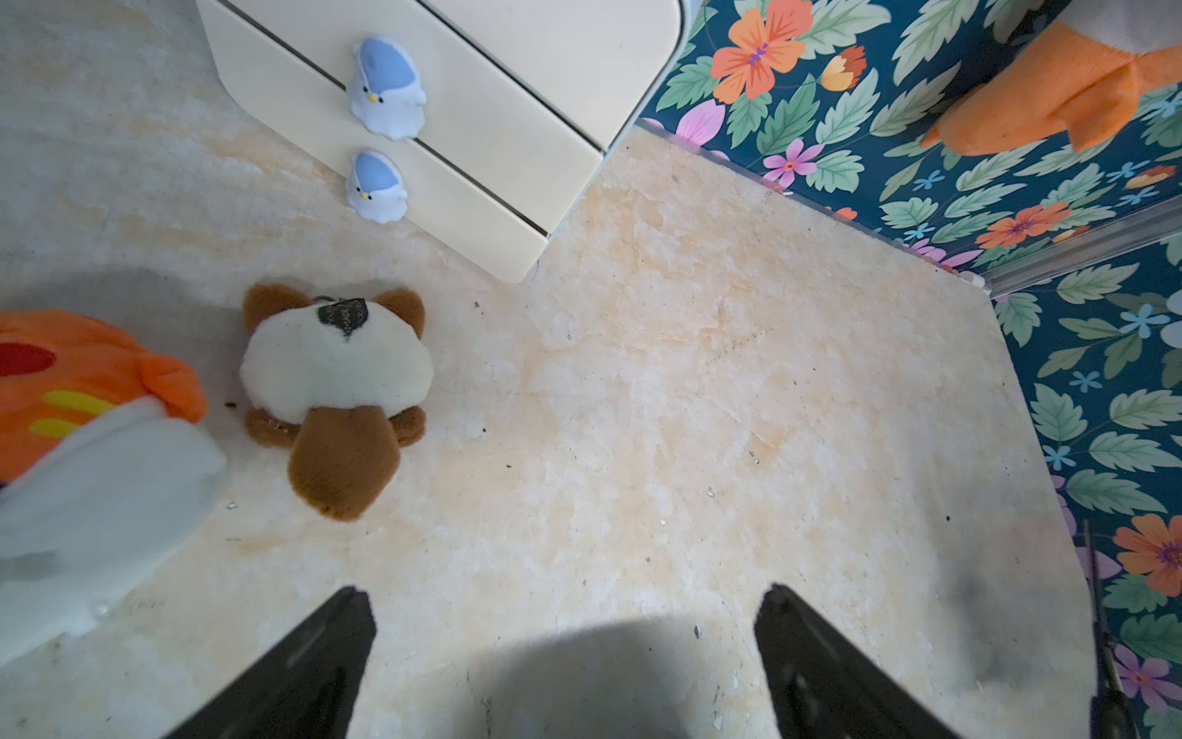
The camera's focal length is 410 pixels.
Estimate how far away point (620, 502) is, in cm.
25.3
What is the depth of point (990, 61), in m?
0.353
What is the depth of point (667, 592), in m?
0.250
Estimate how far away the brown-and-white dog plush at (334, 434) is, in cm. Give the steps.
Actual size ≈ 8.5 cm
Edge pixels: (331, 517), (339, 301)
Size in pixels = √((339 - 331)² + (517 - 301)²) = 216 px
Distance = focal length × actual size / size in pixels = 410 × 8.5 / 216 = 16.1 cm
